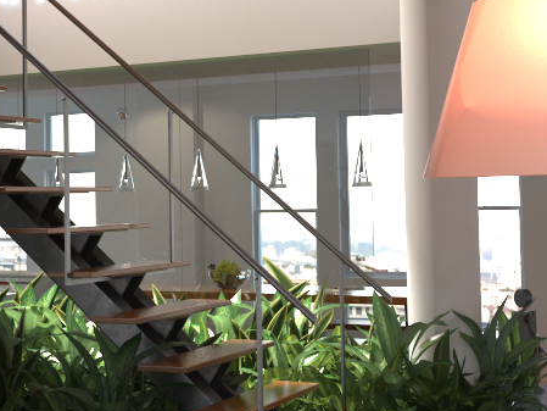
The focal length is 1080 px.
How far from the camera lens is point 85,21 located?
652 centimetres

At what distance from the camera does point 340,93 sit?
600 cm

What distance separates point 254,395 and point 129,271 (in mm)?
687

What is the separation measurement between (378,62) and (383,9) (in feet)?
2.82

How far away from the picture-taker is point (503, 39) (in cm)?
127

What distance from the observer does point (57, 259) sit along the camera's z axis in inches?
174

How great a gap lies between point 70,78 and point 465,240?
3045 mm

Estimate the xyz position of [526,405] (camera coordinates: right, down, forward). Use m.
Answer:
(1.29, 1.02, 5.64)

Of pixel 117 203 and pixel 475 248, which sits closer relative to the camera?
pixel 475 248

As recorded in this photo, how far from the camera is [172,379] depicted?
4195 mm

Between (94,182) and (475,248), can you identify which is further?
(94,182)

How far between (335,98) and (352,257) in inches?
35.0

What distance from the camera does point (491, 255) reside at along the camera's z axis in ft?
34.1

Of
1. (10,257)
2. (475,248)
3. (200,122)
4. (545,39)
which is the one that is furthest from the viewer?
(10,257)

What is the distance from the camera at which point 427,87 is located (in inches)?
189

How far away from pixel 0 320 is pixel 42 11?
7.87 ft

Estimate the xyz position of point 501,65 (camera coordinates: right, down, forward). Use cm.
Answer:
(27, -16, 126)

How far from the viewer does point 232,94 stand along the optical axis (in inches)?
247

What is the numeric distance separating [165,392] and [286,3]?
2591mm

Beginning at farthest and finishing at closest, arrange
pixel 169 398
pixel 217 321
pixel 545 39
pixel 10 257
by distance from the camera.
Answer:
1. pixel 10 257
2. pixel 217 321
3. pixel 169 398
4. pixel 545 39

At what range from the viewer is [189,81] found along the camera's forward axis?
6.39m

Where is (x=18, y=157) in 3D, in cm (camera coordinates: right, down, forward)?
(-111, -21, 466)

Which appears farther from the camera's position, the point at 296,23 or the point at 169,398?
the point at 296,23
